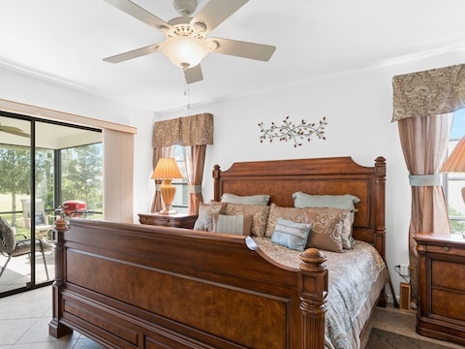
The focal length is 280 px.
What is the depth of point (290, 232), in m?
2.539
